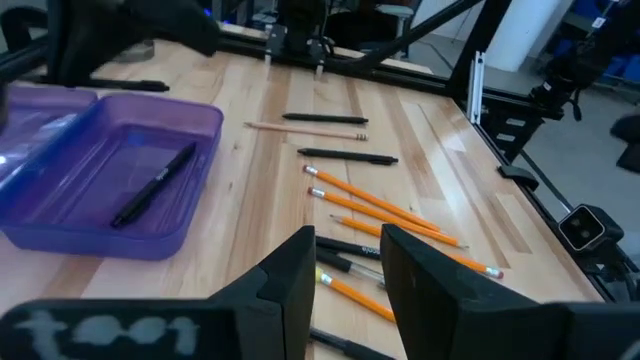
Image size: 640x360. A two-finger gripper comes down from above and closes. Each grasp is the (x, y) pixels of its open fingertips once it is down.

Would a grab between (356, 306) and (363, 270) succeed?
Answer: No

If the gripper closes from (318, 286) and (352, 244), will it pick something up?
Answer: Yes

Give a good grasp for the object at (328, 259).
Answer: [[334, 280], [348, 250]]

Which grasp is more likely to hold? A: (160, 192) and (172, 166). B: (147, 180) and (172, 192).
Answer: B

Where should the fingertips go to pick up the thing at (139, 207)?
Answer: [[149, 177], [177, 186]]

